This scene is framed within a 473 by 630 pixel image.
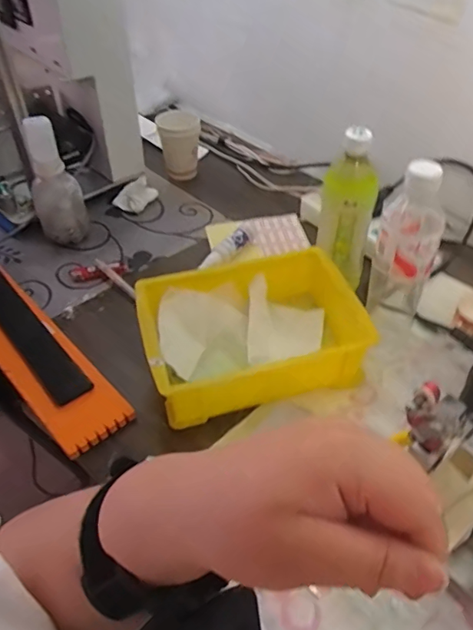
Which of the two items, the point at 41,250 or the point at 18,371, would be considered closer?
the point at 18,371

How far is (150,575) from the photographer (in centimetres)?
24.0

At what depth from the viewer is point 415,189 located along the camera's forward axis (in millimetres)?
480

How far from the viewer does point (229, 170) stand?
979mm

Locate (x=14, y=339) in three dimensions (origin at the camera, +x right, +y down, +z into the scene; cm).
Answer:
(-29.2, 3.3, 68.0)

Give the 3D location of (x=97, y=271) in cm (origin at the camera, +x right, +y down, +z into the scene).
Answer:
(-19.8, -6.2, 73.7)

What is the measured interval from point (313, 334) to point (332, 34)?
1.495 ft

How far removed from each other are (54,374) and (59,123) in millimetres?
371

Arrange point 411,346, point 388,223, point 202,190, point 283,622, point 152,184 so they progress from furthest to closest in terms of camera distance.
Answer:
1. point 202,190
2. point 152,184
3. point 411,346
4. point 388,223
5. point 283,622

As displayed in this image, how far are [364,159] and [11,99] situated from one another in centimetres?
47.6

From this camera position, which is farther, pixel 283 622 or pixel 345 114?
pixel 345 114

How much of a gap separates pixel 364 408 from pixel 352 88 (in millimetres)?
496

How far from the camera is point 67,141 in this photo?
2.632 ft

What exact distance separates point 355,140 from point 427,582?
481 millimetres

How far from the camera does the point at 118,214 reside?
852 millimetres

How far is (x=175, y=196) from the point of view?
0.871 m

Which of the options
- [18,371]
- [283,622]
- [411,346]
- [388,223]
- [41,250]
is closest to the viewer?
[283,622]

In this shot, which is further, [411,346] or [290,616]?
[411,346]

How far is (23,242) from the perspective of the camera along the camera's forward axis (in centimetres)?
78.4

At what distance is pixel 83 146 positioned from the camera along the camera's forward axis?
837mm

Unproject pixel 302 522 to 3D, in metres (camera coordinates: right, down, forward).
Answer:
(0.023, 0.073, 0.176)

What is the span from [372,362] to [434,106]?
36.8cm

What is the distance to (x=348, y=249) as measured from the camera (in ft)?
2.098
